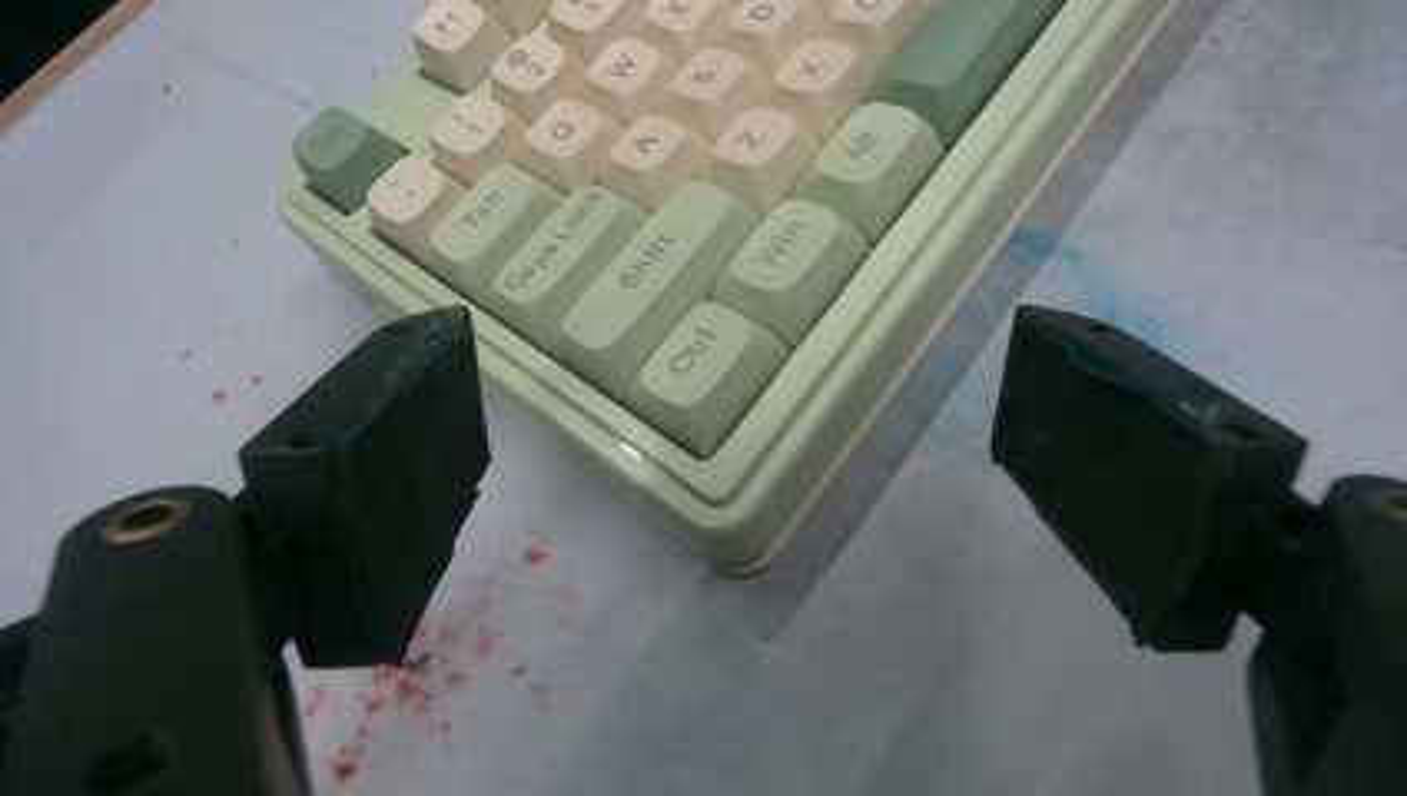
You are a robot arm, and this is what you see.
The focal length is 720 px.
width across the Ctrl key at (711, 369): 2 cm
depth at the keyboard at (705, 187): 13 cm
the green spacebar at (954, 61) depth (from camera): 13 cm
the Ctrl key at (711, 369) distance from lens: 11 cm
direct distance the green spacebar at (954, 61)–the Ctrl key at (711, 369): 7 cm
